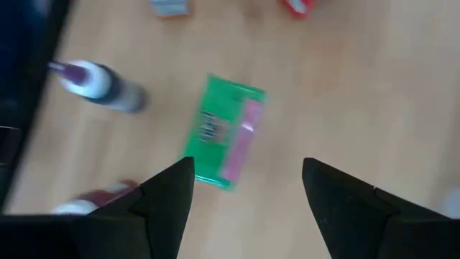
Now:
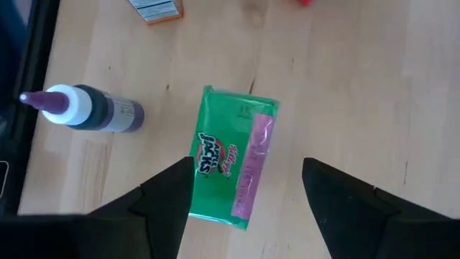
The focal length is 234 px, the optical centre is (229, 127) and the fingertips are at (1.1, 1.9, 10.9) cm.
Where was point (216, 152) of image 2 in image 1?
[214, 126]
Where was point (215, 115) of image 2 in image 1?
[215, 96]
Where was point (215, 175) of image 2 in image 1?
[212, 144]
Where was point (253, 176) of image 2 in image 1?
[241, 147]
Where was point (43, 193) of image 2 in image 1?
[44, 164]
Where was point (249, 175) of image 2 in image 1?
[239, 146]
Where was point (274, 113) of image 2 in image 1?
[262, 100]
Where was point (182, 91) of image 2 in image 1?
[184, 81]
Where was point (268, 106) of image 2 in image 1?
[258, 94]
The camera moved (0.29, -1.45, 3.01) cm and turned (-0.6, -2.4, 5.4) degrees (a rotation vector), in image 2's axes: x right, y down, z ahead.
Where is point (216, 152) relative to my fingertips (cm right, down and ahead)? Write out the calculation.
In image 1: (214, 126)
Lens distortion: small
Corrected for the turn = (214, 126) rotated by (0.6, 2.4, -5.4) degrees = (224, 125)
Parallax in y = 125 - 152 = -27 px
Pixels from centre = 125 - 127 = -2 px
Depth = (focal length * move down - pixels from centre * move ahead) / parallax = (234 * (-1.45) - (-2) * 3.01) / (-27) = (-339.3 - (-6.02)) / (-27) = -333.28 / (-27) = 12.3 cm
Right of the camera = (x - centre x) * depth / focal length = (216 - 229) * 12.3 / 234 = -0.7 cm
Down from the camera = (y - centre y) * depth / focal length = (152 - 127) * 12.3 / 234 = 1.3 cm
Offset = (right, down, depth) - fingertips = (-0.7, 1.3, 12.3) - (1.1, 1.9, 10.9) = (-1.8, -0.6, 1.4) cm
If I closed now, would that point be between the fingertips? maybe
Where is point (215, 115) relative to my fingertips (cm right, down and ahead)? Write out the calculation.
In image 1: (215, 96)
Lens distortion: small
Corrected for the turn = (215, 96) rotated by (0.6, 2.4, -5.4) degrees = (222, 95)
Parallax in y = 95 - 115 = -20 px
Pixels from centre = 95 - 127 = -32 px
Depth = (focal length * move down - pixels from centre * move ahead) / parallax = (234 * (-1.45) - (-32) * 3.01) / (-20) = (-339.3 - (-96.32)) / (-20) = -242.98 / (-20) = 12.1 cm
Right of the camera = (x - centre x) * depth / focal length = (215 - 229) * 12.1 / 234 = -0.7 cm
Down from the camera = (y - centre y) * depth / focal length = (115 - 127) * 12.1 / 234 = -0.6 cm
Offset = (right, down, depth) - fingertips = (-0.7, -0.6, 12.1) - (1.1, 1.9, 10.9) = (-1.8, -2.5, 1.2) cm
If I closed now, would that point be between the fingertips? no
